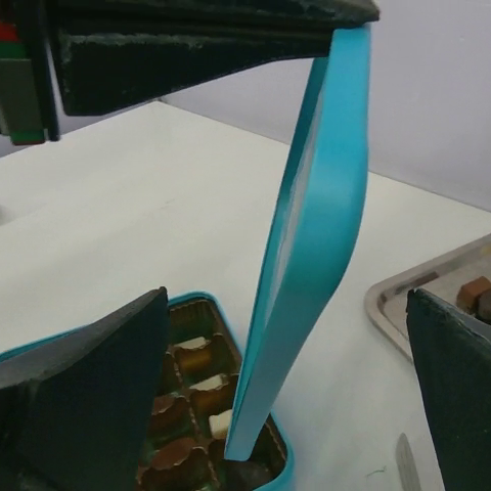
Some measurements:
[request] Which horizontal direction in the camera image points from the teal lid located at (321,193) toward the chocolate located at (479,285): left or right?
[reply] right
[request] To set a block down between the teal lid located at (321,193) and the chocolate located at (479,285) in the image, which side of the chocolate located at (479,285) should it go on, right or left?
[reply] left
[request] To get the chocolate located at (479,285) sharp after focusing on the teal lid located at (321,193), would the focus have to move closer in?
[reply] no
